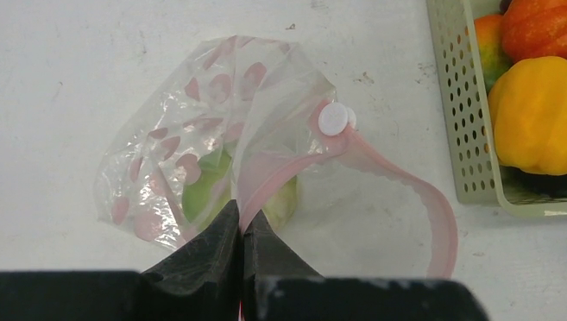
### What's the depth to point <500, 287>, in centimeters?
Around 37.3 centimeters.

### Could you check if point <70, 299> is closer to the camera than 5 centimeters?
yes

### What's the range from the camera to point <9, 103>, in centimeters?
The depth is 38.0 centimeters.

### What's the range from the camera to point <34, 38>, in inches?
That's 15.5 inches.

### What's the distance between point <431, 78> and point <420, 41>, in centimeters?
That's roughly 4.3 centimeters.

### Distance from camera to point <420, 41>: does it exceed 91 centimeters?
no

